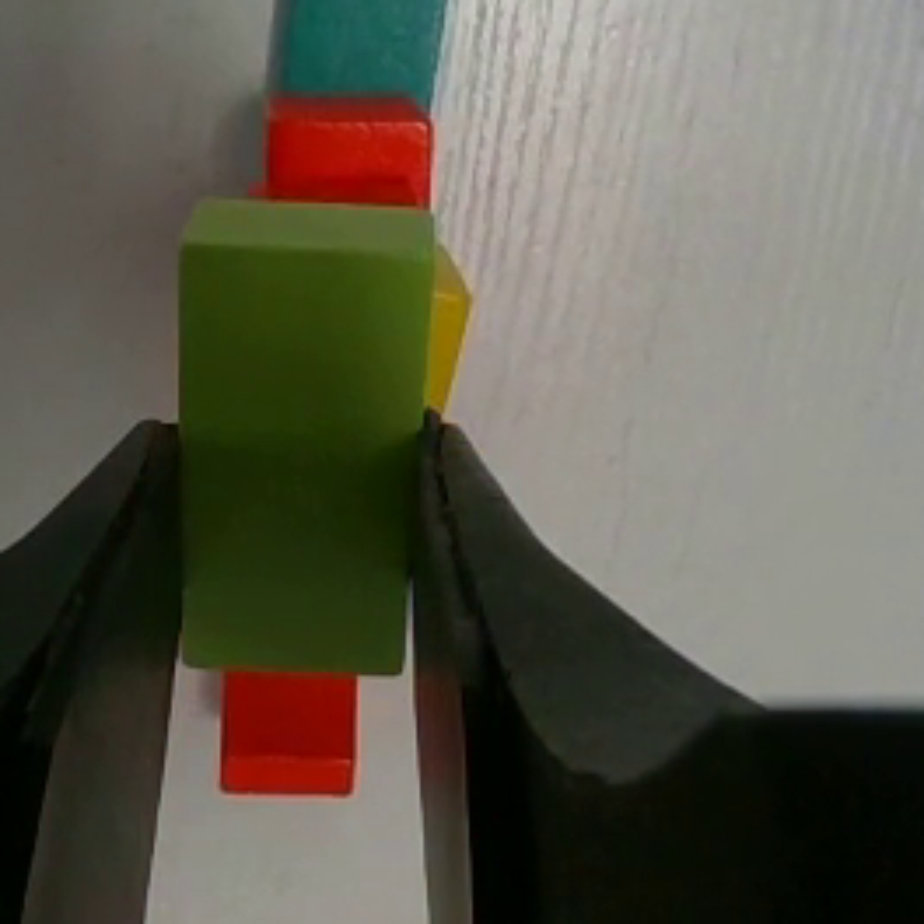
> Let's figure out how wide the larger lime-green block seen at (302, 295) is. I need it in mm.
24mm
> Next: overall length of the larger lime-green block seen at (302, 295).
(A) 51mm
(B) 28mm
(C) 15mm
A
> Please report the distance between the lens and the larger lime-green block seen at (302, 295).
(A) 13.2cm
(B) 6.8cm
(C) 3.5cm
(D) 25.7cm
A
